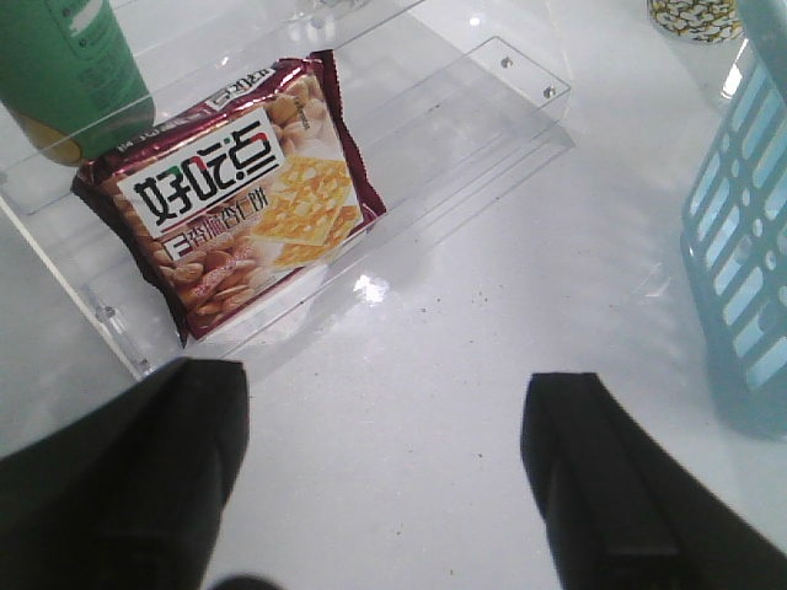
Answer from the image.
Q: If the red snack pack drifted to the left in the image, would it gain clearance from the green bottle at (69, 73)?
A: no
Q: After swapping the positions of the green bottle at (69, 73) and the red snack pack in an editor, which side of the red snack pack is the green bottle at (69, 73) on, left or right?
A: right
